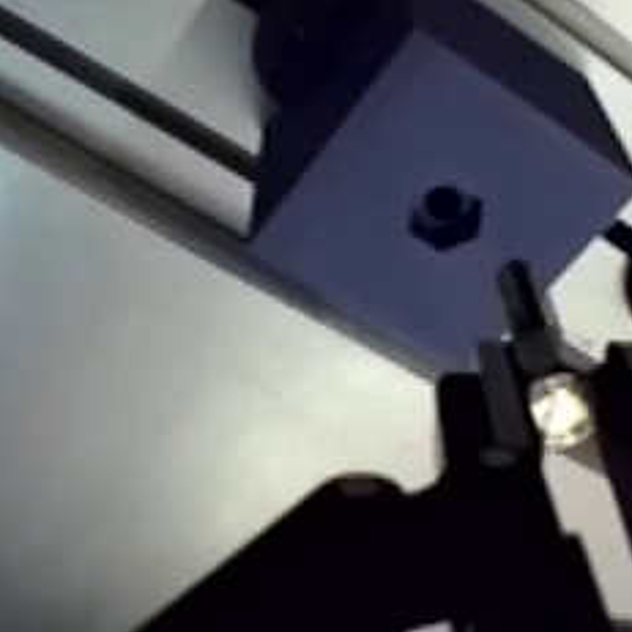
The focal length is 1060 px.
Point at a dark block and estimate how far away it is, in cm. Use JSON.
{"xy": [447, 168], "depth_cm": 26.2}
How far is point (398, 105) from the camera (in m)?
0.252
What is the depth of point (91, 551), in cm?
42.1
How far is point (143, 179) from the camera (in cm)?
34.1
